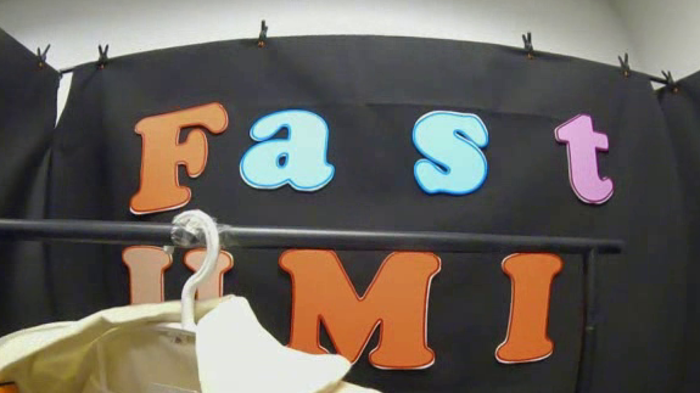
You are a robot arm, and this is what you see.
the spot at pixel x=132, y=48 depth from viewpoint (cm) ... 110.1
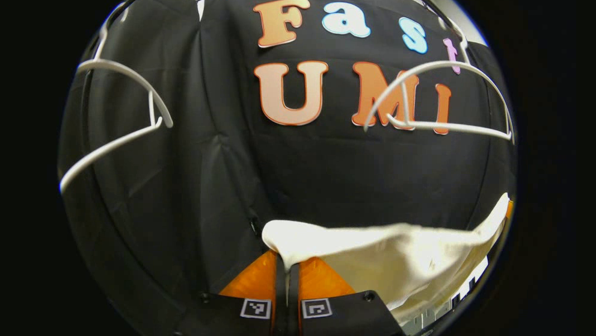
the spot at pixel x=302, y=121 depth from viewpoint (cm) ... 76.5
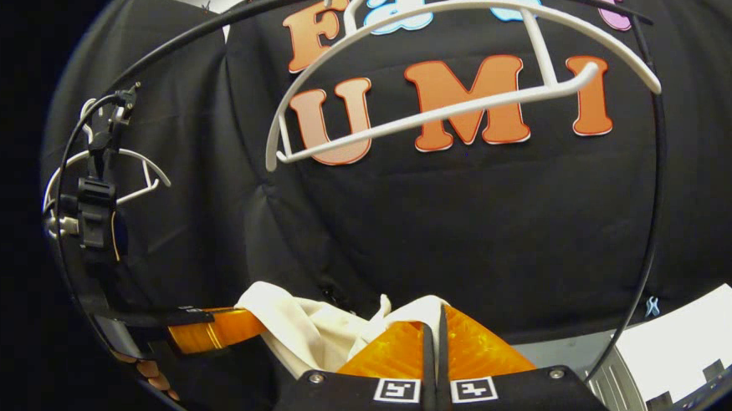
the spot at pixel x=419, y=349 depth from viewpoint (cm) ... 9.9
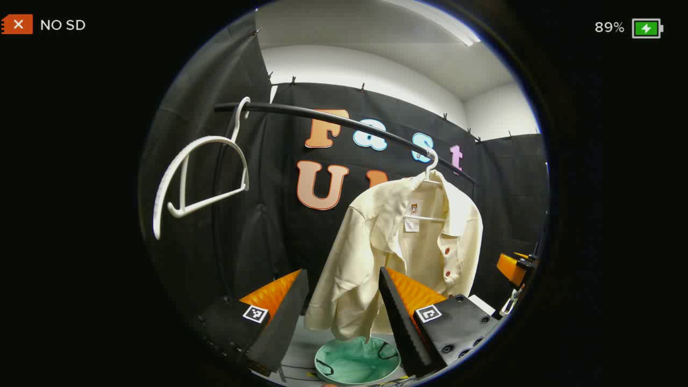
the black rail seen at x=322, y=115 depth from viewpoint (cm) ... 24.2
